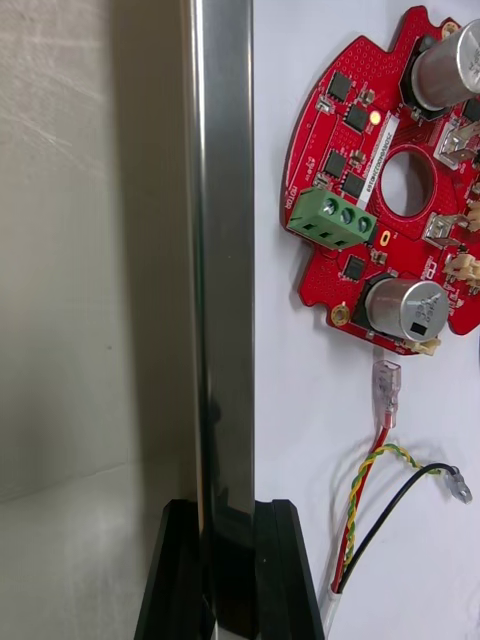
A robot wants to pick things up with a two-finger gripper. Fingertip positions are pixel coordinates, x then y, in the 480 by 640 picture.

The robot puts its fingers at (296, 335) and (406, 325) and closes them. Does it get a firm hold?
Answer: No

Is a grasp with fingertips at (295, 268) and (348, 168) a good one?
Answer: Yes

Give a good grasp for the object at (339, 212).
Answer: [[302, 276], [350, 169]]

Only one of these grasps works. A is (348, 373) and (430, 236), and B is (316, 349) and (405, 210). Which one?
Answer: A

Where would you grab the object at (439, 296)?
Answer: [[385, 371], [409, 241]]

